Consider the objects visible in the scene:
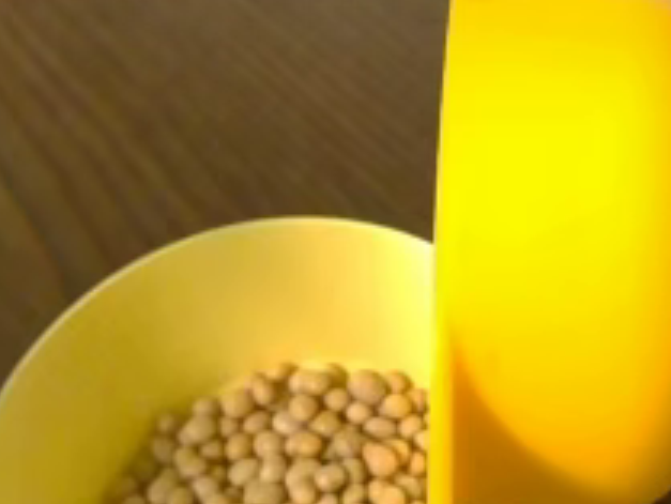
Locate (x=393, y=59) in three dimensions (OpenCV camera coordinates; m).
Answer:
(0.022, -0.070, 0.391)

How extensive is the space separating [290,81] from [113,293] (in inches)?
6.99

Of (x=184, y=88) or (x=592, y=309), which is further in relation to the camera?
(x=184, y=88)

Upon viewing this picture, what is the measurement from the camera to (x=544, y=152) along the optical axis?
9.9cm

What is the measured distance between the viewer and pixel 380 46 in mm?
396

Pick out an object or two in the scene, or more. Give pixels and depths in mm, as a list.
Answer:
- bright yellow scoop [579, 245]: 97 mm

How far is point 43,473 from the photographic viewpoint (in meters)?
0.22

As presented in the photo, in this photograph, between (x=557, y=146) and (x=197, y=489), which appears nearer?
(x=557, y=146)

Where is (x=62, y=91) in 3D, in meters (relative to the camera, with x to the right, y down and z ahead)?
(-0.102, -0.060, 0.411)

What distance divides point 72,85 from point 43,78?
14 millimetres

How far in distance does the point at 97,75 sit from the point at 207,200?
85 mm

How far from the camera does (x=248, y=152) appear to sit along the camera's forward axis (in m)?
0.37

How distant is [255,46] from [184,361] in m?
0.19

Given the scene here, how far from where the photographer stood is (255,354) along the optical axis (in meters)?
0.25

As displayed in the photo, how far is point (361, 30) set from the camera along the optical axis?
40.4 centimetres

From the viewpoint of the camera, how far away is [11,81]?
418mm

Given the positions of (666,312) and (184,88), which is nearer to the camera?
(666,312)

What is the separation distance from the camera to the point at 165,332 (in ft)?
0.80
